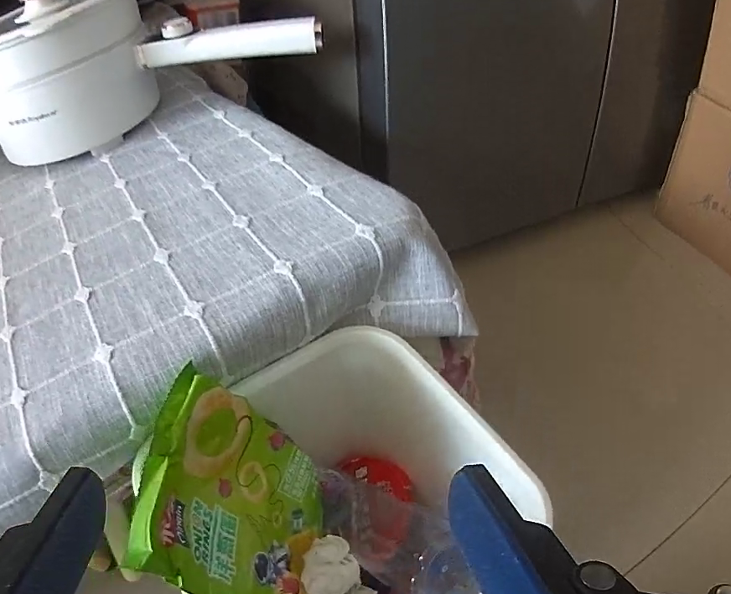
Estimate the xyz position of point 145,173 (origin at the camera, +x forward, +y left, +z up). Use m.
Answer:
(0.481, 0.219, 0.130)

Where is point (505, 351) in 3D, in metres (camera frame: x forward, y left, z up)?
(0.714, -0.201, -0.075)

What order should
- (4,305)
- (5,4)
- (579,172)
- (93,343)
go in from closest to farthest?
(93,343)
(4,305)
(5,4)
(579,172)

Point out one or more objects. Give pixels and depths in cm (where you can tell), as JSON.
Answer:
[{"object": "white bin", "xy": [485, 432], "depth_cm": 33.5}, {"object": "crumpled white tissue", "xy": [331, 566], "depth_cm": 34.4}, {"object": "green onion-ring snack bag", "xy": [229, 513]}]

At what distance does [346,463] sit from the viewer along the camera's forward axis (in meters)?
0.490

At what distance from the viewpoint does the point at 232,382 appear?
34.8 cm

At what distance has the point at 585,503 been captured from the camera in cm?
55.6

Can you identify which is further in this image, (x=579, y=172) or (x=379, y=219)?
(x=579, y=172)

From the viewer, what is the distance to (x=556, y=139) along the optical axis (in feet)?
2.452

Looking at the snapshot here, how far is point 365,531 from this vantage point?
361 mm

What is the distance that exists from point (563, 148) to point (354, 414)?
577 mm

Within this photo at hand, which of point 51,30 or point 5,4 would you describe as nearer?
point 51,30

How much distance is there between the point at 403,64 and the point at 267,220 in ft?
0.894

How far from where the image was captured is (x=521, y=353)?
714mm

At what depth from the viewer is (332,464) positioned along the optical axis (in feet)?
1.612

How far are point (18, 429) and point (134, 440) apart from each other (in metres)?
0.081

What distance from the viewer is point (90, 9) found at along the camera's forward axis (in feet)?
1.349

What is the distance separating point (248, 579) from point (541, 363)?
531 mm
